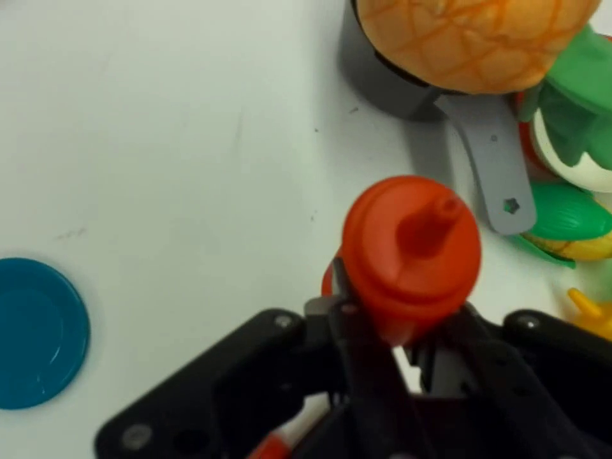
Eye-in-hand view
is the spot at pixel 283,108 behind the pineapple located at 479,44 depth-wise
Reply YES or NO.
YES
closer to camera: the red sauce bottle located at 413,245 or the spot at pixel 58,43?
the red sauce bottle located at 413,245
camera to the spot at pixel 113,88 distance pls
roughly 0.310 metres
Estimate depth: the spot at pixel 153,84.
roughly 0.310 metres
